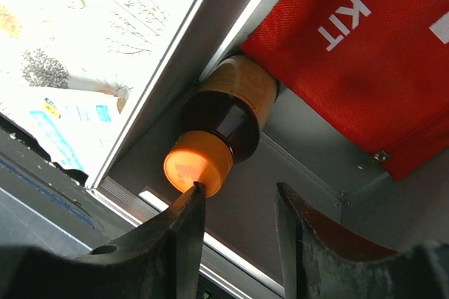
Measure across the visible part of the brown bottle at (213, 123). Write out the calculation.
Actual size ≈ 4.4 cm
Edge pixels: (188, 101), (250, 155)
Size in the image = √((250 − 188)² + (155 − 101)²) = 82 px
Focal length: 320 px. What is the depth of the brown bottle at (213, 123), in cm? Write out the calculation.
Depth = focal length × actual size ÷ size in the image = 320 × 4.4 ÷ 82 = 17.2 cm
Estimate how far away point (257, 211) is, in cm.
19.8
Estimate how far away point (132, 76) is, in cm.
25.3
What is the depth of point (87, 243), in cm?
44.3
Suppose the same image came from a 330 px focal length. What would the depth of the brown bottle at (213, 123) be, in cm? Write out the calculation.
Depth = focal length × actual size ÷ size in the image = 330 × 4.4 ÷ 82 = 17.7 cm
